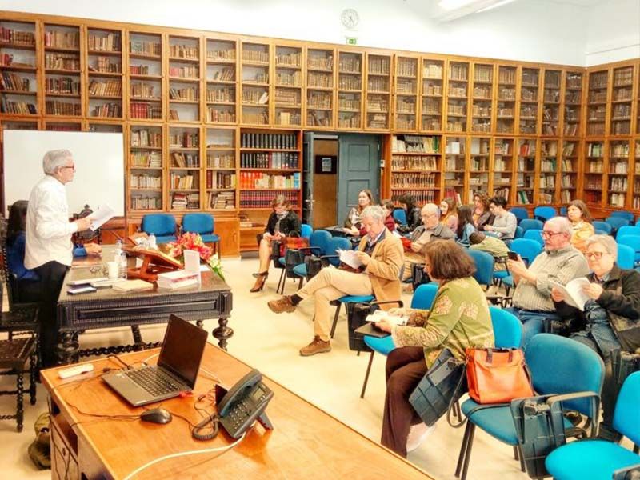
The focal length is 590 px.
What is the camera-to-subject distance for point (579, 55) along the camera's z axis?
506 inches

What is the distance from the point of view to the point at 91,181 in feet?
29.7

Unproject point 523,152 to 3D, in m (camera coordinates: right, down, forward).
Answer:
(4.32, -1.86, 12.54)

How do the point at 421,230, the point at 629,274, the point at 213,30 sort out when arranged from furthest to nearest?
1. the point at 213,30
2. the point at 421,230
3. the point at 629,274

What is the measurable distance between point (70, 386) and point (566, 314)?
320 centimetres

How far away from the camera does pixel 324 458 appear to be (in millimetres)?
1938

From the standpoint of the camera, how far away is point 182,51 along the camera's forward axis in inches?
384

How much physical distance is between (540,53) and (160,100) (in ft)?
26.2

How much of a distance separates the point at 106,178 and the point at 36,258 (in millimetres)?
4945

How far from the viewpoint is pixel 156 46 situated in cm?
959

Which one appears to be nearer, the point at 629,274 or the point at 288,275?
the point at 629,274

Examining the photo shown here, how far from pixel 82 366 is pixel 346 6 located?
959 centimetres

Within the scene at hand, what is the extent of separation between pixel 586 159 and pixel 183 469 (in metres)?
12.9

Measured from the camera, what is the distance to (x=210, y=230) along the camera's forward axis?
9641 millimetres

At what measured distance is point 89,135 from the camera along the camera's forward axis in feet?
29.6

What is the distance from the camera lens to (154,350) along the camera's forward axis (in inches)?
117

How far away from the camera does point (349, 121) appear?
11.1 metres

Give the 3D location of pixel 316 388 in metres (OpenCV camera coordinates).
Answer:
(-0.03, 1.16, 4.62)

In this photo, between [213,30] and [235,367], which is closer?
[235,367]

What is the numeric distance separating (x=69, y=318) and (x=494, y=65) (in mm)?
10562

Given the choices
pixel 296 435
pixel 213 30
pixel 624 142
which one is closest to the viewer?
pixel 296 435

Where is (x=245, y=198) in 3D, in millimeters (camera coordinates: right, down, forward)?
(-1337, -736, 10562)

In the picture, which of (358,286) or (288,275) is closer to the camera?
(358,286)
